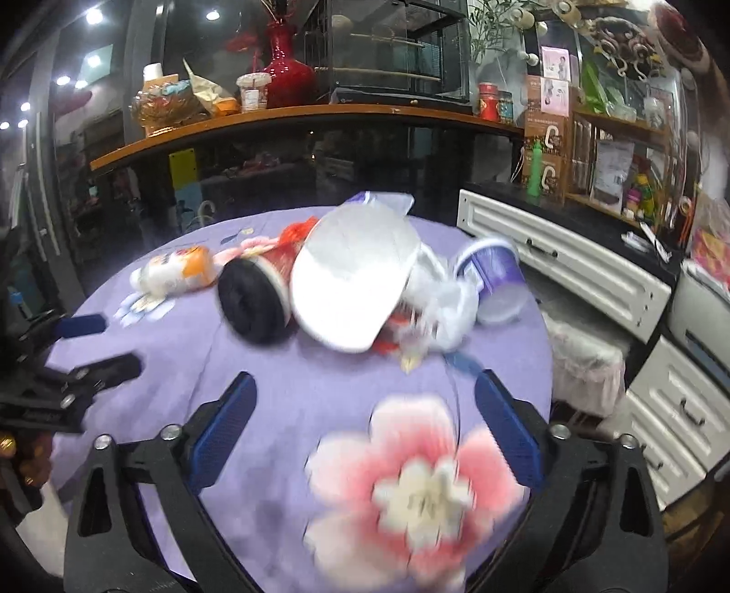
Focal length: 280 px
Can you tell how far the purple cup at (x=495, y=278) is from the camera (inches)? 10.1 inches.
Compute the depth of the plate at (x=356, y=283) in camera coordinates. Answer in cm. 24.3 centimetres.
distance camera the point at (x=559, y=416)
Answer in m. 0.741 metres.
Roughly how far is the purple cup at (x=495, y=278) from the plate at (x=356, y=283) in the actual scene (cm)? 13.7 centimetres.
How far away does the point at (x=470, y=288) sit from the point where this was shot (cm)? 24.5 centimetres.
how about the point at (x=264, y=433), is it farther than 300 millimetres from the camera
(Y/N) N.
